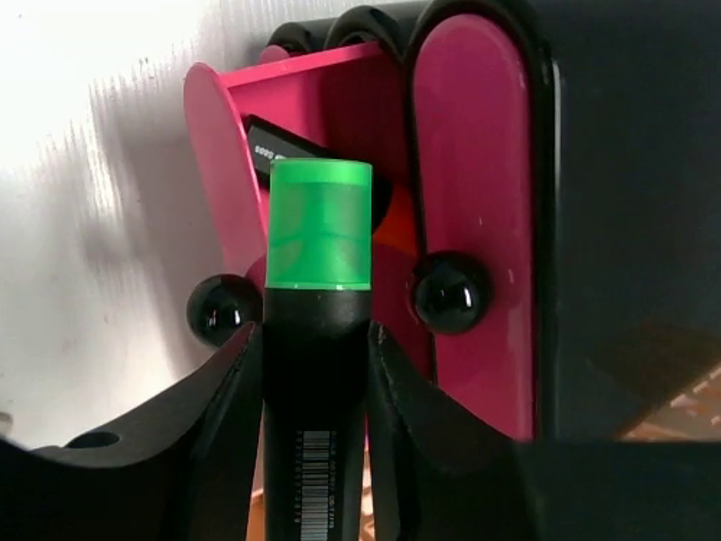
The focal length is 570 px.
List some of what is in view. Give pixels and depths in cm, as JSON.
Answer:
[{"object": "open drawer", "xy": [312, 119], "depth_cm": 23.6}, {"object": "green cap", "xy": [320, 227], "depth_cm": 13.7}]

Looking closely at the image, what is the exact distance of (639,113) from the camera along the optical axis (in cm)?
18.5

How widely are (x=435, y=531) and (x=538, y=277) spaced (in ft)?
0.460

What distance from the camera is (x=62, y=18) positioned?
23.9 cm

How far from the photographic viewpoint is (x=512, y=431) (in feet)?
0.700

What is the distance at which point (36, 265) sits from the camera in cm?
25.6

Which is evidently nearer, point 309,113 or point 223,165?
point 223,165

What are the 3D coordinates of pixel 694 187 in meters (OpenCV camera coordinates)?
(0.125, -0.031, 0.216)

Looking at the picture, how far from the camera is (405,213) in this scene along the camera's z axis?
0.257m

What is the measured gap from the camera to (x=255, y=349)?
12.4 centimetres

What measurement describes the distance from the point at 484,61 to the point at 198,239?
0.601 feet

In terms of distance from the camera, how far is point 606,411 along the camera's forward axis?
21.8cm

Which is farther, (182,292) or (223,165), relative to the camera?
(182,292)

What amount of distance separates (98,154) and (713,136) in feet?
0.850

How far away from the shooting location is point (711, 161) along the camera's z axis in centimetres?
21.8

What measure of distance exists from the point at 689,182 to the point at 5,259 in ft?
0.939

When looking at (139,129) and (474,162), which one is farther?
(139,129)

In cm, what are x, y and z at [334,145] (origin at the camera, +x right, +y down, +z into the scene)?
(-1.1, -5.4, 24.4)
